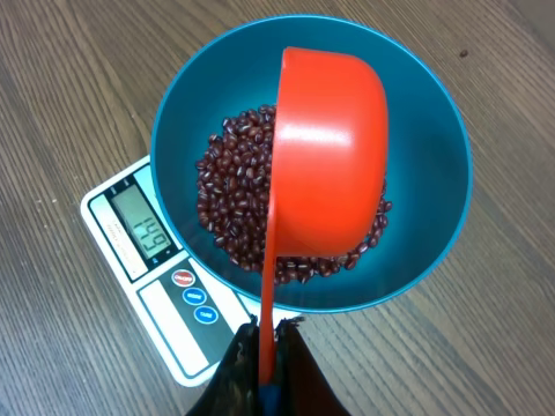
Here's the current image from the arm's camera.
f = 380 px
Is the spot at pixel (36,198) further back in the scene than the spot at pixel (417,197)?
Yep
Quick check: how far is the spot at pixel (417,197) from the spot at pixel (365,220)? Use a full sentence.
The segment joining the spot at pixel (417,197) and the spot at pixel (365,220) has a length of 136 millimeters.
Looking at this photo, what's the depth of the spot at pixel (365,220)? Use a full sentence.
In this image, the depth of the spot at pixel (365,220) is roughly 109 millimeters.
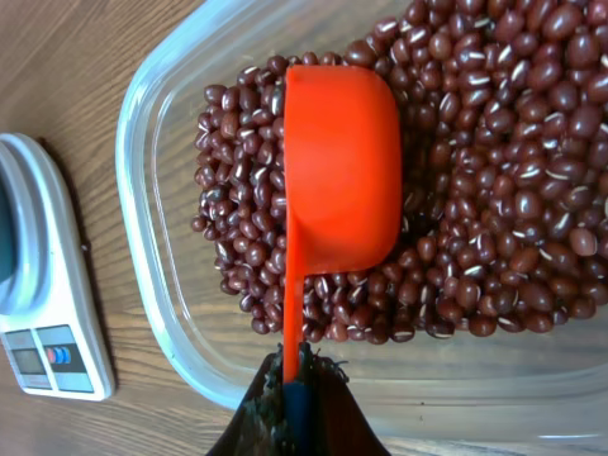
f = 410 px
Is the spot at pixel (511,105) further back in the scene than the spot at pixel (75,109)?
Nope
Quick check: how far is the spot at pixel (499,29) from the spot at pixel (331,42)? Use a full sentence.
The segment joining the spot at pixel (499,29) and the spot at pixel (331,42) has a length of 87 millimeters.
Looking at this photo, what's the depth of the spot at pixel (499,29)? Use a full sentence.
In this image, the depth of the spot at pixel (499,29) is roughly 99 millimeters.
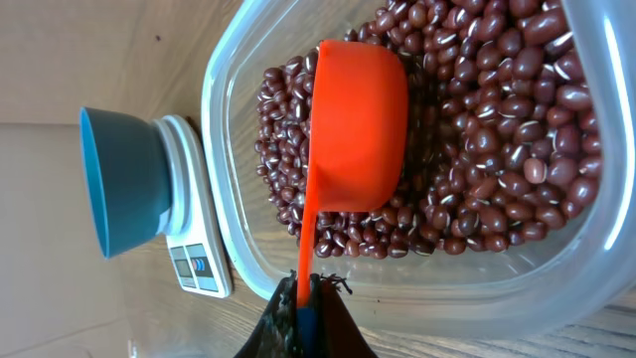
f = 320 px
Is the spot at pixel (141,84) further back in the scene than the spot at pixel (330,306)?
Yep
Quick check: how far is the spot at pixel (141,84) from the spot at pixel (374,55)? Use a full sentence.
The segment joining the spot at pixel (141,84) and the spot at pixel (374,55) has a length of 576 millimeters.
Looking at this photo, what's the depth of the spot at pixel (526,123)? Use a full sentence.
In this image, the depth of the spot at pixel (526,123) is roughly 84 millimeters.
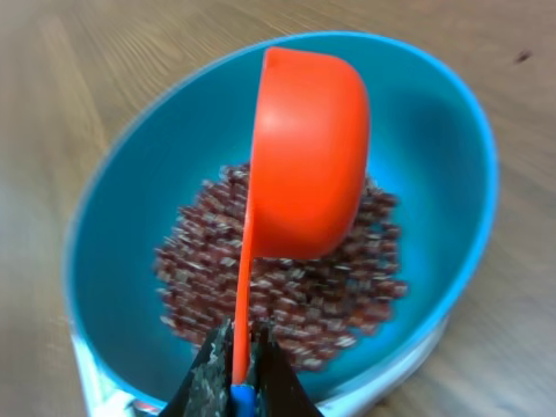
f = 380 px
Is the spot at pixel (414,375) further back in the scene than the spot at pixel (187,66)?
Nope
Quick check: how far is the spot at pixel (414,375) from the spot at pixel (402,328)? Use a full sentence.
The segment joining the spot at pixel (414,375) and the spot at pixel (402,328) has a length of 49 millimeters.
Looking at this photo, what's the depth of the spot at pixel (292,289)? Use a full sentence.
In this image, the depth of the spot at pixel (292,289) is roughly 169 millimeters.
